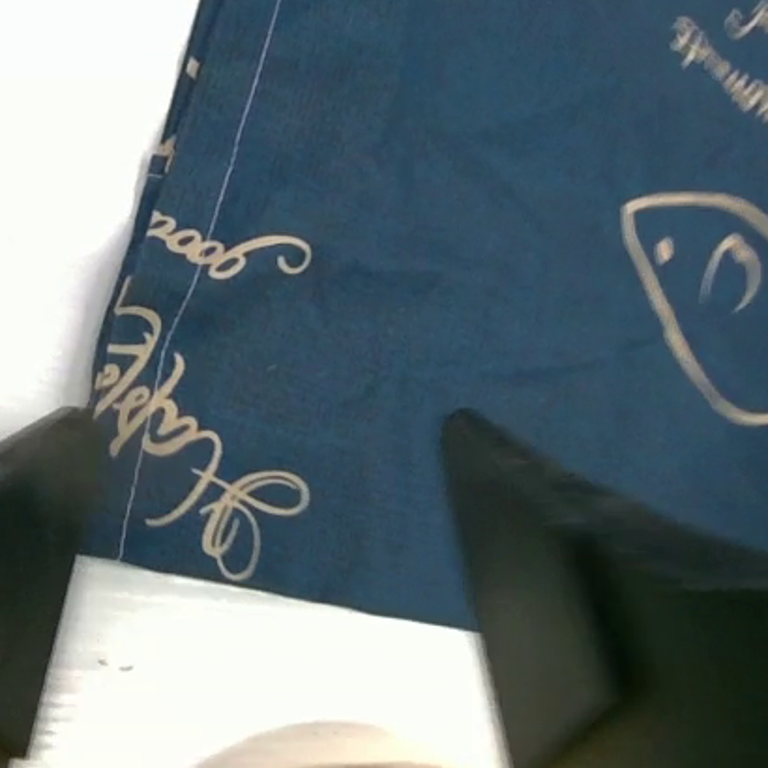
Q1. Where does the placemat seen at (x=424, y=259) sit laterally compared with the fingertips?
[A] right 2.0 inches
[B] left 2.0 inches
A1. [A] right 2.0 inches

Q2. What depth does the camera see the placemat seen at (x=424, y=259) at?
[A] 5.3 inches
[B] 9.9 inches
[C] 2.8 inches
A2. [B] 9.9 inches

